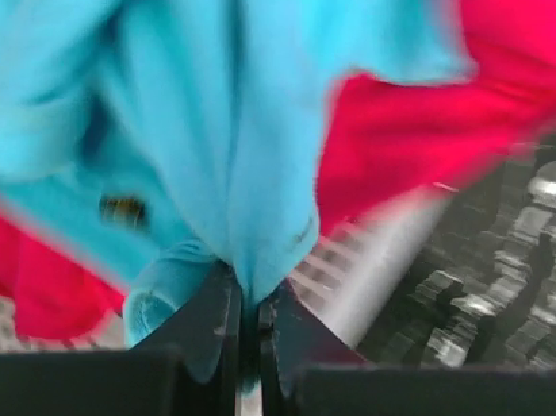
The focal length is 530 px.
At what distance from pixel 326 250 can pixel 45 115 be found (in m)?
0.132

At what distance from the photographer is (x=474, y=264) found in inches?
14.78

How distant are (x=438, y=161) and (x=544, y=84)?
0.172 ft

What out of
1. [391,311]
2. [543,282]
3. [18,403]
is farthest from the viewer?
[543,282]

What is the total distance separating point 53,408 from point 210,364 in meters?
0.043

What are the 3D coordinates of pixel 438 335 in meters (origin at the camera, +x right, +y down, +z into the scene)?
(0.111, 0.089, 0.370)

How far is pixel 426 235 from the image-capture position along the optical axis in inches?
14.31

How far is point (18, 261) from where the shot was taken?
23.4 centimetres

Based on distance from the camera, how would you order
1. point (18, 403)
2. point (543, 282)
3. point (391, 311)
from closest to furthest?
point (18, 403)
point (391, 311)
point (543, 282)

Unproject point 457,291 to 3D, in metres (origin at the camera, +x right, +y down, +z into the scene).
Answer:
(0.125, 0.058, 0.372)

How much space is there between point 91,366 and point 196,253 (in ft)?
0.327

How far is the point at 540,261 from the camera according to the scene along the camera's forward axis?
392 millimetres

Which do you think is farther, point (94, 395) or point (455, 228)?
point (455, 228)

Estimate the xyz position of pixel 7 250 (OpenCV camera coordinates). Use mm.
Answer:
(-123, 19, 235)

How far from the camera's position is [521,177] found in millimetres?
384

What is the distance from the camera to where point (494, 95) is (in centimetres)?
22.9

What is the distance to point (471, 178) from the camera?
0.371 meters

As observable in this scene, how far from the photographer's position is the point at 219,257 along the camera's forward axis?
0.424ft

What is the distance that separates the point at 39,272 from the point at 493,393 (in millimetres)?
232

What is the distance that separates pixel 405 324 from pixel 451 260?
56 mm

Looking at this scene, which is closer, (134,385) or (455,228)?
(134,385)

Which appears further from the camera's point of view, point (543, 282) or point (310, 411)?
point (543, 282)

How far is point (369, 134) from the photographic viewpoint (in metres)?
0.239
